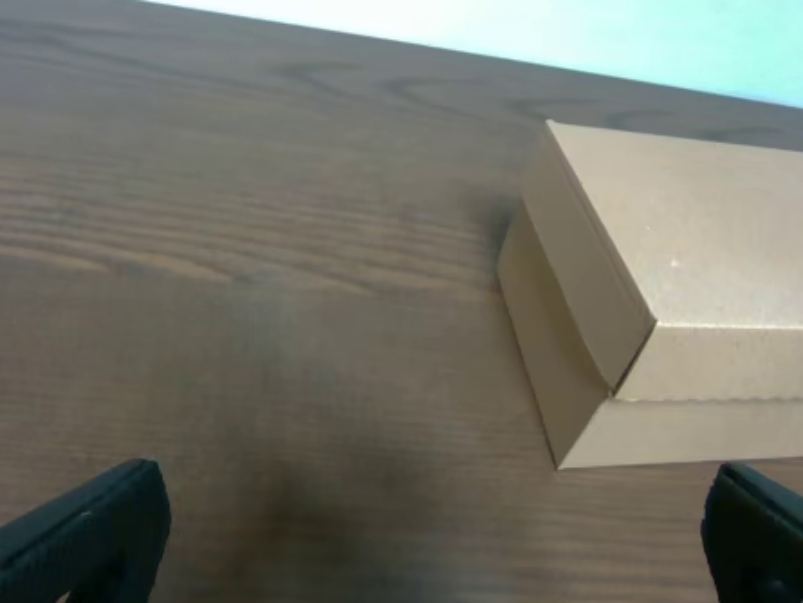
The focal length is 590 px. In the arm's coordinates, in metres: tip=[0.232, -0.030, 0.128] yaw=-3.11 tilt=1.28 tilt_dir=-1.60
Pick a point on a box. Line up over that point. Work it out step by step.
Box: pixel (758, 318)
Where the gripper would land: below the picture
Gap right in the picture: about 0.124 m
Gap up in the picture: about 0.095 m
Picture right, in the arm's axes = (cos(yaw), sin(yaw)) = (cos(-3.11), sin(-3.11)) = (-1.000, -0.032)
Picture up, in the arm's axes = (-sin(yaw), cos(yaw)) = (0.032, -1.000)
Move = gap right * picture right + gap up * picture up = 0.124 * (-1.000, -0.032) + 0.095 * (0.032, -1.000) = (-0.121, -0.099) m
New position = tip + move = (0.232, -0.030) + (-0.121, -0.099) = (0.111, -0.129) m
Length of the move = sqrt((-0.121)^2 + (-0.099)^2) = 0.156 m
Lined up to begin with (within 0.02 m)? 0.156 >= 0.02, so no
